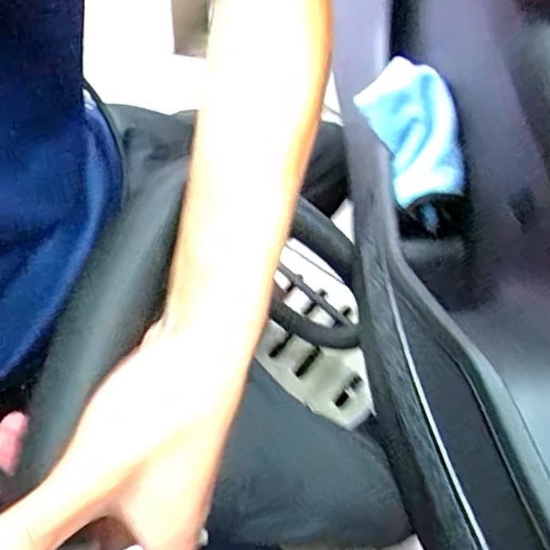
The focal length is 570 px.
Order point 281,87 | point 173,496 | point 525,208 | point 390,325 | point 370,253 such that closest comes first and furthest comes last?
point 173,496
point 281,87
point 525,208
point 390,325
point 370,253

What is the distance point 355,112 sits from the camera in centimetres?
59.1

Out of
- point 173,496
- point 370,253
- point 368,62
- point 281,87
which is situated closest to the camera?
point 173,496

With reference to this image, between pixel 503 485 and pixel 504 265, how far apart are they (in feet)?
0.654

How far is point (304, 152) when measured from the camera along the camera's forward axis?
0.294 meters

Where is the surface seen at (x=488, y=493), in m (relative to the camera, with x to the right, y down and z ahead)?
(0.138, 0.142, 0.369)

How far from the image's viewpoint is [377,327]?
0.522 meters

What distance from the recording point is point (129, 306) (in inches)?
10.41

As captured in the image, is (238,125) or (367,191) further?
(367,191)

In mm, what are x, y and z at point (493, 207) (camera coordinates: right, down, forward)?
(188, -59, 490)

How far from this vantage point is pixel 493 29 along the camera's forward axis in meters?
0.491

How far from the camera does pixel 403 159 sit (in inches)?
20.97

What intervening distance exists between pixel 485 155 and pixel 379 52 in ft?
0.569

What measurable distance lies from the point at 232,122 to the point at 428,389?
241 mm

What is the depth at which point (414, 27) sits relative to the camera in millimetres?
588

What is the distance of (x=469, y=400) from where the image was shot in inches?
14.60

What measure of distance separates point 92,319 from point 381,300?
299 mm

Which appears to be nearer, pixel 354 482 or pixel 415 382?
pixel 415 382

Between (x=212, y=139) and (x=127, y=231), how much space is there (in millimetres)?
68

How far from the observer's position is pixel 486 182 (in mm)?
499

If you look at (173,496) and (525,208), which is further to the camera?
(525,208)

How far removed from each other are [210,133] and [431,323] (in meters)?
0.209

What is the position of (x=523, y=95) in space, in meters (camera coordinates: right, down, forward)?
(0.184, -0.133, 0.422)
